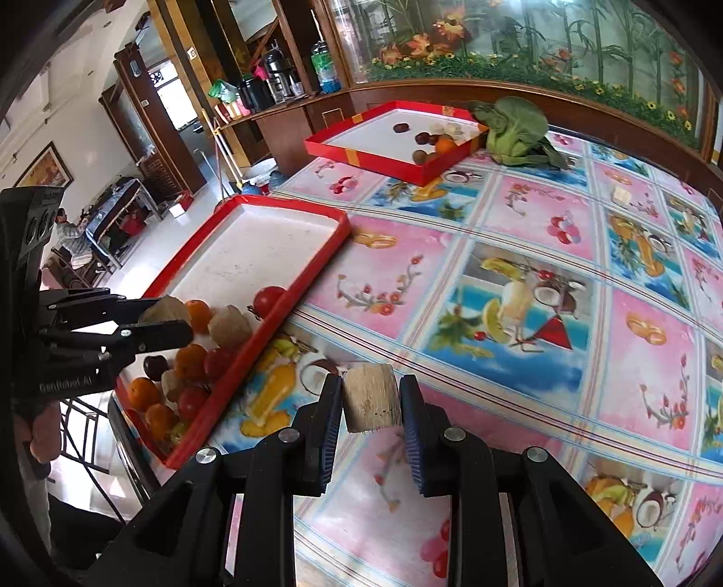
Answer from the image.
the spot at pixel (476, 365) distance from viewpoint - 18.3 cm
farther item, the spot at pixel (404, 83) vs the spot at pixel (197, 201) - the spot at pixel (197, 201)
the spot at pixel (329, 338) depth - 22.4 cm
